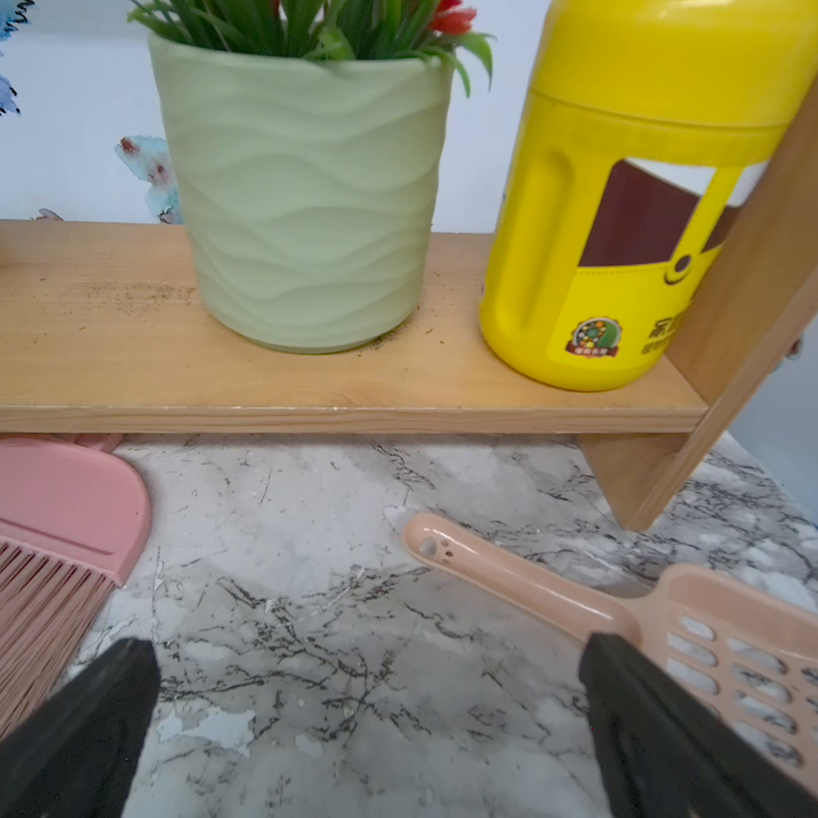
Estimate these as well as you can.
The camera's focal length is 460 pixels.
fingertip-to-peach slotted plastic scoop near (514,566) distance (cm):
11
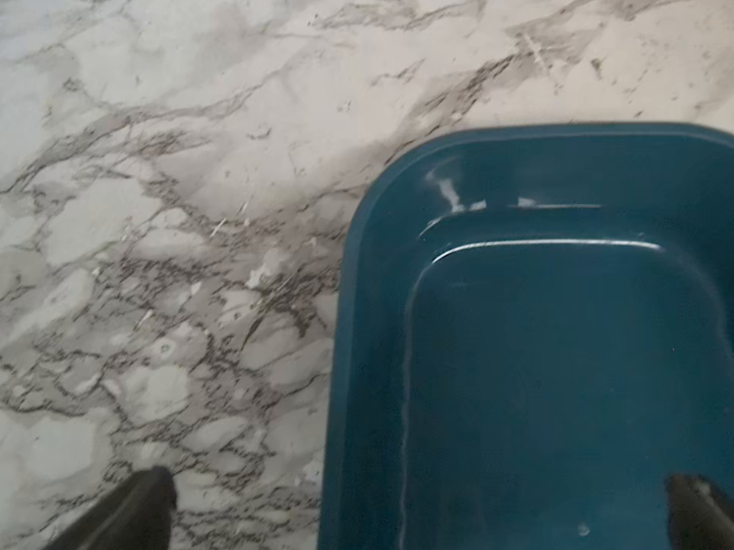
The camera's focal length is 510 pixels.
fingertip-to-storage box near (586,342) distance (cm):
14
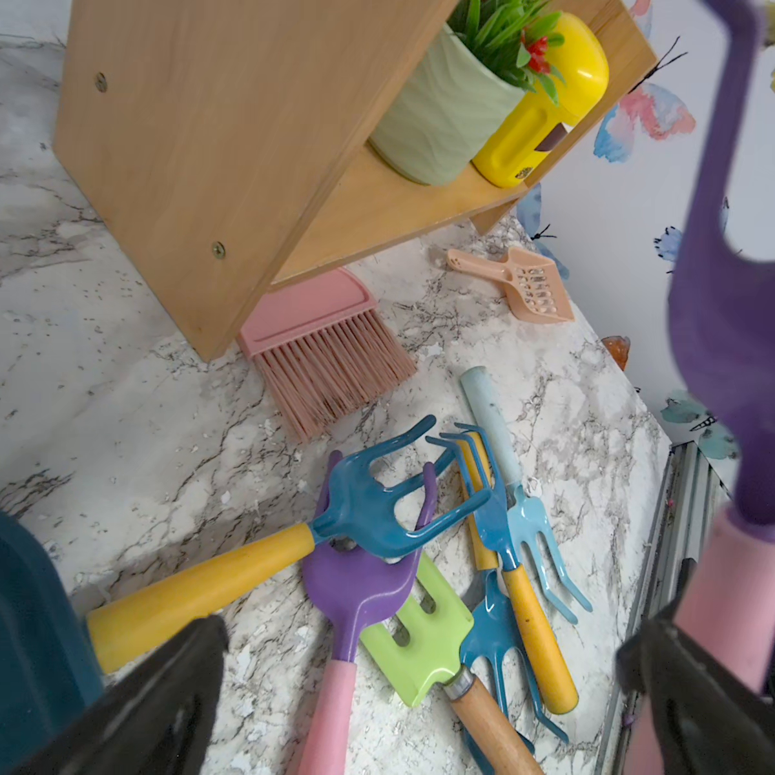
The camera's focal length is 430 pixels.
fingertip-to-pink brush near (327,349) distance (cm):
25
